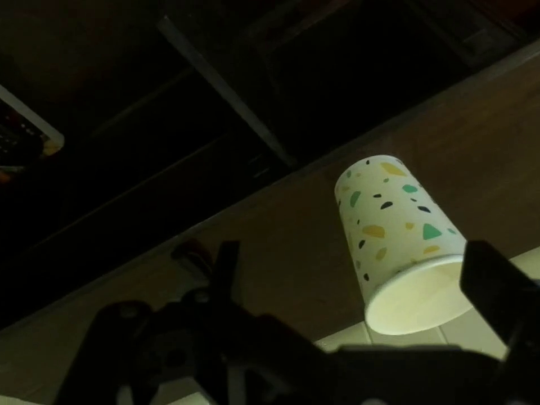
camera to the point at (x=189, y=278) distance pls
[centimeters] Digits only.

37.1

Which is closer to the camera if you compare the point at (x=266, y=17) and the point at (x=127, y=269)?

point at (x=127, y=269)

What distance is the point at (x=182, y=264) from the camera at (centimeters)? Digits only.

34.6

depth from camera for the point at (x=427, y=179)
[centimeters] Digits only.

34.5

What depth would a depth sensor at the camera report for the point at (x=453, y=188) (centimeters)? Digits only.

35.9

